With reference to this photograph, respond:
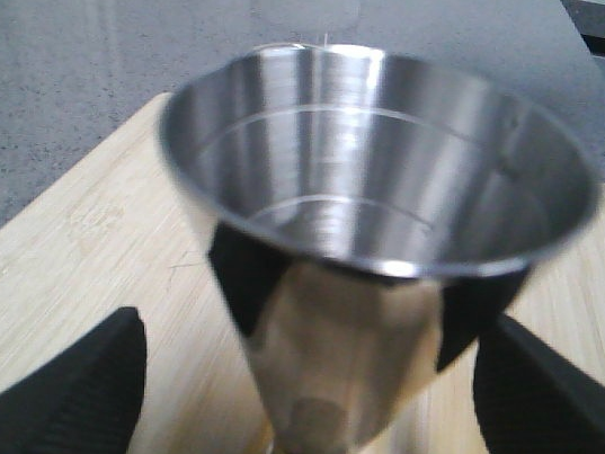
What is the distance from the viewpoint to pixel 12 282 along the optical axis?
0.628ft

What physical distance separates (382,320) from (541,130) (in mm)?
58

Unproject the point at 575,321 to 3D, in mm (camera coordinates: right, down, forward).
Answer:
(98, 34, 202)

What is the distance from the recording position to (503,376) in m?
0.10

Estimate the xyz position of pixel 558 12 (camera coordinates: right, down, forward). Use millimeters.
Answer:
(277, -232, 587)

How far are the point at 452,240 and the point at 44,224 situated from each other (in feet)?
0.53

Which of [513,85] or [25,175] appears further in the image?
[513,85]

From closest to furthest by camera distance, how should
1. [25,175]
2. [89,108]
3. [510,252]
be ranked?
[510,252] → [25,175] → [89,108]

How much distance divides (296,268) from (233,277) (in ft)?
0.04

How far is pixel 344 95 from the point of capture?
118mm

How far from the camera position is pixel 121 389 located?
10.0cm

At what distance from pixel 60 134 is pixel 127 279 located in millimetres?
140

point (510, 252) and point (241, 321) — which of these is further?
point (510, 252)

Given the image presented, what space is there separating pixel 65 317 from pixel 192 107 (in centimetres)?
11.4

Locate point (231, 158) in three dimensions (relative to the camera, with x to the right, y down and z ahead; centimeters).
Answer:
(-1.4, -1.4, 10.9)

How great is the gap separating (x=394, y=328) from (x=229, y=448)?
0.330 feet

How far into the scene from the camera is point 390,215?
0.13 meters

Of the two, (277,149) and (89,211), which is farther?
(89,211)

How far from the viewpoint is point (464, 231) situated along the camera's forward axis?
11.7 centimetres

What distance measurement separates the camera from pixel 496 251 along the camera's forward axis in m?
0.11

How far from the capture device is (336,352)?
74mm

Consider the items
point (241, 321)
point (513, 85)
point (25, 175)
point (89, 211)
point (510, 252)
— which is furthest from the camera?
point (513, 85)

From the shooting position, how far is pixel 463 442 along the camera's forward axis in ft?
0.53
